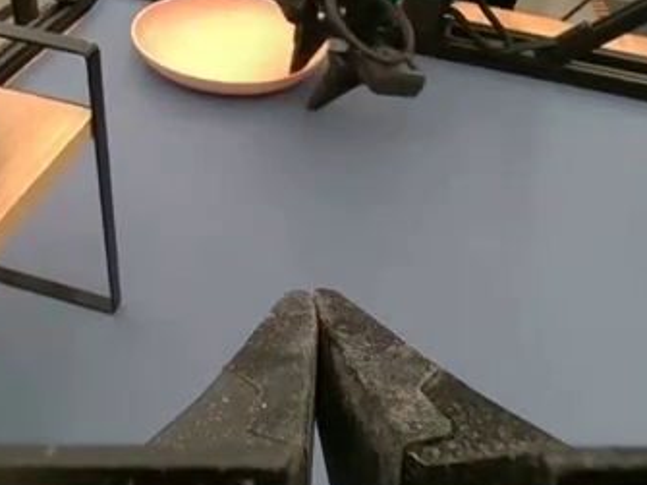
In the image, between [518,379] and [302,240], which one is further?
[302,240]

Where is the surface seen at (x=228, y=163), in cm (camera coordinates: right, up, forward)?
(-7.8, 6.5, 50.4)

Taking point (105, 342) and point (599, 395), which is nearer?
point (105, 342)

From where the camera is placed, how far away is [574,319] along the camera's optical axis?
17.24 inches

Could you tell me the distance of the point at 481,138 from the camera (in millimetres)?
587

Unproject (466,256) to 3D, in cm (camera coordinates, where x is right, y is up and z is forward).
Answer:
(10.2, -0.9, 46.6)

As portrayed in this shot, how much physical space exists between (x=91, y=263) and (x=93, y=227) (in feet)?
0.116

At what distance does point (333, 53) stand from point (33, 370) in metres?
0.341

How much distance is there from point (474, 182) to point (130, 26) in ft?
1.301

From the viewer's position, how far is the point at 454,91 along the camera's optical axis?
644 millimetres

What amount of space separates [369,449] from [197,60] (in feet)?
1.936

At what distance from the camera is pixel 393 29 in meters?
0.514

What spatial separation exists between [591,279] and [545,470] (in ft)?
1.535

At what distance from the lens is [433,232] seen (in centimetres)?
48.0

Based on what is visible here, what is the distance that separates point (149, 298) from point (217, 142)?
0.589ft

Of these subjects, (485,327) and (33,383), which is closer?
(33,383)

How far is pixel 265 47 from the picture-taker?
64.8cm

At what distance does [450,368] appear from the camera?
0.391 meters

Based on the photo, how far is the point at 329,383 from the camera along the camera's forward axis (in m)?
0.087

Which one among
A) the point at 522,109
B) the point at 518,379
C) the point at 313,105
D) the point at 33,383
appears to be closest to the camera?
the point at 33,383

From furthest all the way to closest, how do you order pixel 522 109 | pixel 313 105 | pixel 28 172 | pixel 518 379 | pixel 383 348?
pixel 522 109 → pixel 313 105 → pixel 518 379 → pixel 28 172 → pixel 383 348

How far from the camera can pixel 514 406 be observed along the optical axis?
1.243 feet

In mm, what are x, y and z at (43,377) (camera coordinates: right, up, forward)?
(-157, -76, 337)
